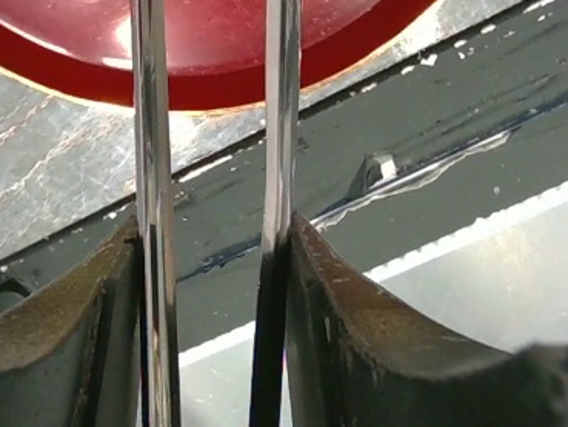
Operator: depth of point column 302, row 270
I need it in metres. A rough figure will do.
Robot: 0.11 metres
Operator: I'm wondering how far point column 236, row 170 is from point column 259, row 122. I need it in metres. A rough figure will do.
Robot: 0.03 metres
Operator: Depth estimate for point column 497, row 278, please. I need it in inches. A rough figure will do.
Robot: 16 inches
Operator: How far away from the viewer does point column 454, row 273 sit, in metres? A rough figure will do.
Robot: 0.40 metres
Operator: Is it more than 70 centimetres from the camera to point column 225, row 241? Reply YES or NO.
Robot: NO
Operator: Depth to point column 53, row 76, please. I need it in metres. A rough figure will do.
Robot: 0.26 metres
